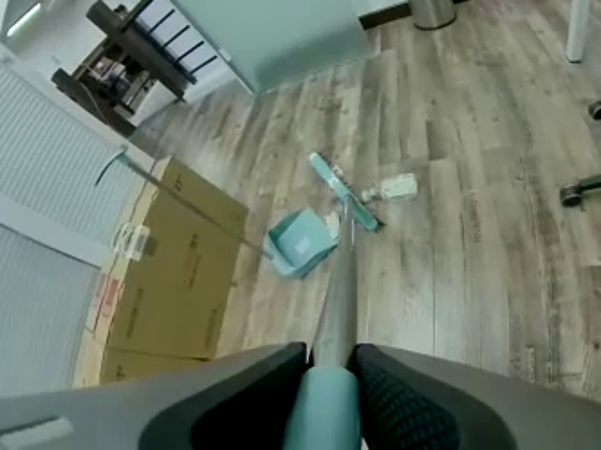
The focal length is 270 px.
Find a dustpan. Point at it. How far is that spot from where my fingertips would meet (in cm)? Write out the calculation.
Where the fingertips would meet: pixel (317, 339), depth ~ 10.7 cm
Dustpan: pixel (298, 243), depth ~ 103.7 cm
Forward = object depth - fingertip depth = 103.7 - 10.7 = 93.0 cm
Right of the fingertips ~ -13.2 cm
Down from the fingertips ~ 6.7 cm
Distance = sqrt(forward**2 + right**2 + down**2) = sqrt(93.0**2 + (-13.2)**2 + 6.7**2) = 94.2 cm
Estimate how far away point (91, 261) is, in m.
0.811
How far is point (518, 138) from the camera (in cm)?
82.4
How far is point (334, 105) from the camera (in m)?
1.329
